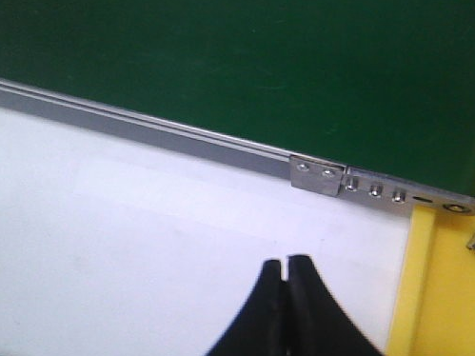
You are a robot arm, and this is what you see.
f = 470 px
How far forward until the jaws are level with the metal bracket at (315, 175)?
7 inches forward.
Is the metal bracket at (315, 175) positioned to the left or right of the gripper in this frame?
I'm going with right.
